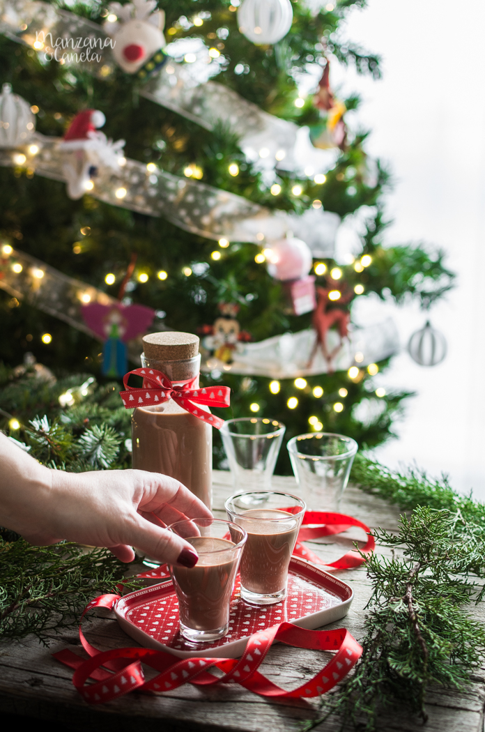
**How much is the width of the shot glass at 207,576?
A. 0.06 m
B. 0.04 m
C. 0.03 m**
B.

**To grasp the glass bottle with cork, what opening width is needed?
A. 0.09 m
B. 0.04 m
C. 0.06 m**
C.

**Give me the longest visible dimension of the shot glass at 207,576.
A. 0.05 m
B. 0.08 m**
B.

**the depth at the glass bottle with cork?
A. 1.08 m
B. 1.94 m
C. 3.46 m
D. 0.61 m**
D.

